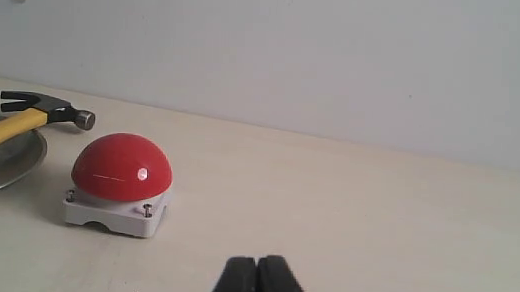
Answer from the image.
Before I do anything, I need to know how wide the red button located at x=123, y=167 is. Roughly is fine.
around 9 centimetres
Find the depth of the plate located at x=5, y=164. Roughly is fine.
around 50 centimetres
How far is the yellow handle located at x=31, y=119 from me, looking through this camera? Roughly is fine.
around 54 centimetres
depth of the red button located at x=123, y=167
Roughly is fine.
around 43 centimetres
